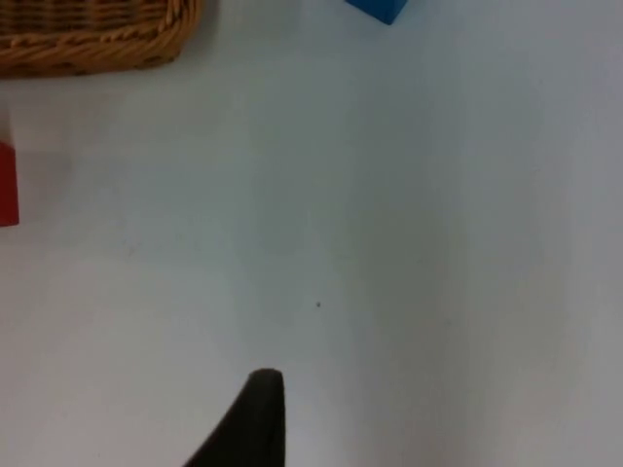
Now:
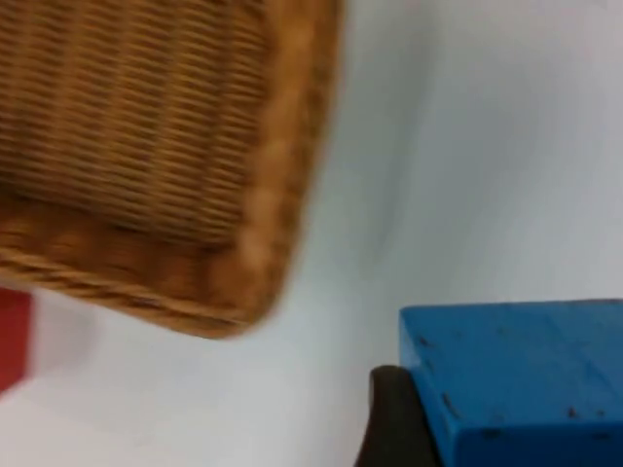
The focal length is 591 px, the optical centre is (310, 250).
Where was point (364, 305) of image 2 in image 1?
[285, 69]
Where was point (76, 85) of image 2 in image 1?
out of view
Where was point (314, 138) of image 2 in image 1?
out of view
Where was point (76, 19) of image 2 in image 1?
out of view
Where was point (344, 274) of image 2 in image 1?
[259, 50]
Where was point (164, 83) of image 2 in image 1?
out of view
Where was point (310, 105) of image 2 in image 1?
out of view
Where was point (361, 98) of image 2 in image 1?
out of view
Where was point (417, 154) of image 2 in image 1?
out of view
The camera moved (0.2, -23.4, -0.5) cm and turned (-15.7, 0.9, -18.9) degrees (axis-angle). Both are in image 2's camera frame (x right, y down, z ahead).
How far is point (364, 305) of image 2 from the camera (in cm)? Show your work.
Same point in image 1: (285, 69)
Lens distortion: small
With the camera's turn undone = (285, 69) rotated by (15.7, -0.9, 18.9) degrees = (369, -126)
Disparity in y = -126 - 305 = -431 px
Pixels from centre = -126 - 250 = -376 px
Depth = (focal length * move down - pixels from centre * move ahead) / disparity = (591 * (-23.4) - (-376) * (-0.5)) / (-431) = (-13829.4 - 188) / (-431) = -14017.4 / (-431) = 32.5 cm
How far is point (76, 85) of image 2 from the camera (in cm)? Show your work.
Same point in image 1: out of view, so can't triangulate
Estimated depth: about 30.5 cm
